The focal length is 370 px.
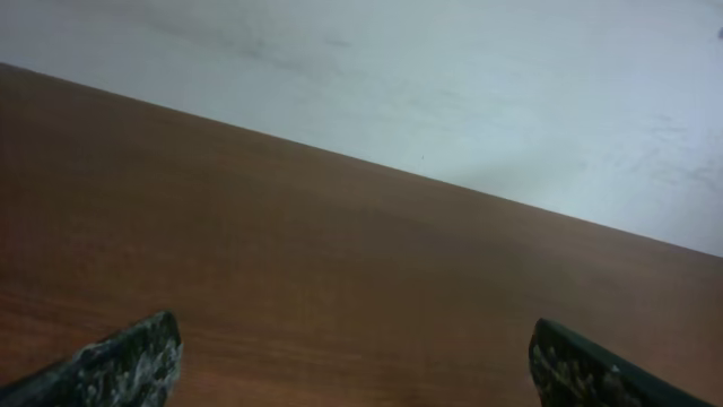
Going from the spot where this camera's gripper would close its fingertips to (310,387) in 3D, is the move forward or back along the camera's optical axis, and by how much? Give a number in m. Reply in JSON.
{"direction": "forward", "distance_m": 0.166}

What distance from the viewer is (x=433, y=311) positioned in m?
0.363

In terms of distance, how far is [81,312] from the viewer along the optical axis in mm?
261

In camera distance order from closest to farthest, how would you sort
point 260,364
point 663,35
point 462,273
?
point 260,364 → point 462,273 → point 663,35

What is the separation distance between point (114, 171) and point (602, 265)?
670 mm

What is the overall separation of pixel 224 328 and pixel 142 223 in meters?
0.151

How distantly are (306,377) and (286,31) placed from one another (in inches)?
18.59

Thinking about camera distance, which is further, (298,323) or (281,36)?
(281,36)

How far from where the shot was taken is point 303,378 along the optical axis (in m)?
0.266

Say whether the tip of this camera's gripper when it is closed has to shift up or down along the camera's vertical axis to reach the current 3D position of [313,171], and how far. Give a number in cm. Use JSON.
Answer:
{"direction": "up", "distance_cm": 8.3}

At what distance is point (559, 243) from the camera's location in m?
0.567

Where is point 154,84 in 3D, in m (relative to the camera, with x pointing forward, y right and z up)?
(0.581, -0.332, 0.192)

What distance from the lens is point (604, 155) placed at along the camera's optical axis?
61.4cm

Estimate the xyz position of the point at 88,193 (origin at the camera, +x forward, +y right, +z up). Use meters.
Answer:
(0.370, -0.279, 0.011)

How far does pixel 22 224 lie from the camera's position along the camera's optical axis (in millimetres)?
313

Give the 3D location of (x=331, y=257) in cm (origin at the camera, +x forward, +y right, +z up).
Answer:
(39.1, -3.3, -5.6)

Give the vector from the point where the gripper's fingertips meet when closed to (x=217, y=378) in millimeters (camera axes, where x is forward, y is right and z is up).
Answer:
(153, -98, -85)

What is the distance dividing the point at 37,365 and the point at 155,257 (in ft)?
0.373

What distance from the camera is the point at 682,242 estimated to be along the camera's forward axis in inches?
27.37

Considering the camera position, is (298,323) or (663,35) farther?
(663,35)

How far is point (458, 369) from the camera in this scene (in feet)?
1.019

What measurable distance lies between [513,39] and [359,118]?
0.835 ft

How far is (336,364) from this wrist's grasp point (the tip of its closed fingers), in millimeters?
209

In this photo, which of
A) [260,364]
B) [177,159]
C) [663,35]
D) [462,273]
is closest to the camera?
[260,364]

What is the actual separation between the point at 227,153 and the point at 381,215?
23.7 cm

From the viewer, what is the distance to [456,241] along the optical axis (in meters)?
0.489

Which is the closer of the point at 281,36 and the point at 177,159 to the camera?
the point at 177,159
